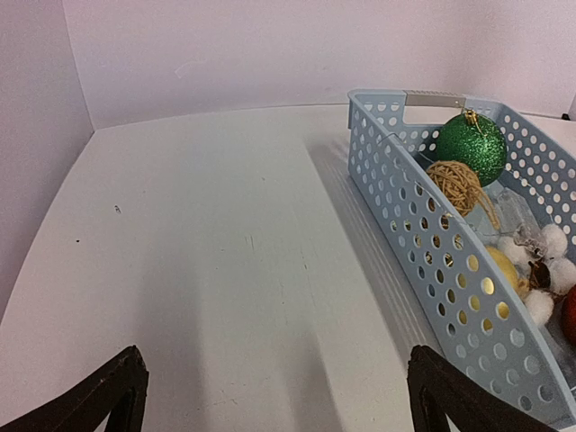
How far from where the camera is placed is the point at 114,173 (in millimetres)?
315

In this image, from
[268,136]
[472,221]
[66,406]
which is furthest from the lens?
[268,136]

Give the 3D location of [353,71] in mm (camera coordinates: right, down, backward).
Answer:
(119, -224, -451)

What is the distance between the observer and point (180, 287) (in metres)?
0.207

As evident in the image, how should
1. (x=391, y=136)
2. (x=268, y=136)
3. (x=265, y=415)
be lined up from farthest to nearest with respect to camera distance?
1. (x=268, y=136)
2. (x=391, y=136)
3. (x=265, y=415)

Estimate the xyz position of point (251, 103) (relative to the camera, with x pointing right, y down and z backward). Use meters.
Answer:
(-0.044, -0.168, -0.461)

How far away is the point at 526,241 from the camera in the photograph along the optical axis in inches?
8.05

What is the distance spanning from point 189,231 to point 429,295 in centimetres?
19.0

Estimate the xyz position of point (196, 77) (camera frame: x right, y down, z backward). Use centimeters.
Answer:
(-12.3, -19.7, -41.6)

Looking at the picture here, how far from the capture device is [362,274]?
0.214 meters

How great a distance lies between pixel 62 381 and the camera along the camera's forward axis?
0.144 m

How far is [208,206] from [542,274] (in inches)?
11.68

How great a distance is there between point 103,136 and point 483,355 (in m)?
0.485

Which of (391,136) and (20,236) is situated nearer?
(391,136)

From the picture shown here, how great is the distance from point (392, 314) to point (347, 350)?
0.137 feet

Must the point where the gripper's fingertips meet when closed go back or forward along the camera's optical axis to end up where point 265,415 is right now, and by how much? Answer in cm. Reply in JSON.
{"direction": "forward", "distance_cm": 5.0}

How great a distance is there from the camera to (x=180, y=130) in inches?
15.11

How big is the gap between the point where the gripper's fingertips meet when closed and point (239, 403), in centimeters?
8.1

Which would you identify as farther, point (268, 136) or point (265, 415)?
point (268, 136)

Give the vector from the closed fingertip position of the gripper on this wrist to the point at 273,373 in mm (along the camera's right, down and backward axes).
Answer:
(-4, 42, -69)

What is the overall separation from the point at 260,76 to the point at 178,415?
1.425ft

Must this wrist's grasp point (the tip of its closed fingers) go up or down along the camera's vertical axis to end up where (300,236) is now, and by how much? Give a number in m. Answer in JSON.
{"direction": "up", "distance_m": 0.032}

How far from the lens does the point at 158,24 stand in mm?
350

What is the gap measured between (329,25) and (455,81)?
0.278 m

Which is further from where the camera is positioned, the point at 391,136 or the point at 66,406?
the point at 391,136

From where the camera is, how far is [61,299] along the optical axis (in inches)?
7.54

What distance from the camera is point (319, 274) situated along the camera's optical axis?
0.710 ft
